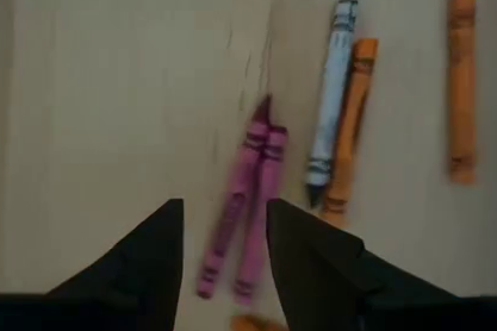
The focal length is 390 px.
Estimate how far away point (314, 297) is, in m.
0.076
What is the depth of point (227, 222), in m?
0.170
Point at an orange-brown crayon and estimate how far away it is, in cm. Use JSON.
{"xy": [463, 154], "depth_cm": 16.4}
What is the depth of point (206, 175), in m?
0.169
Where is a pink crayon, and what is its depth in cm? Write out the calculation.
Pixel: (243, 173)
Edge pixels: (205, 296), (270, 96)
Size in pixels = sqrt((270 - 205)**2 + (296 - 96)**2) = 210 px
Real size ~ 9.3 cm
Distance from the camera = focal length * real size / size in pixels = 390 * 9.3 / 210 = 17.3 cm
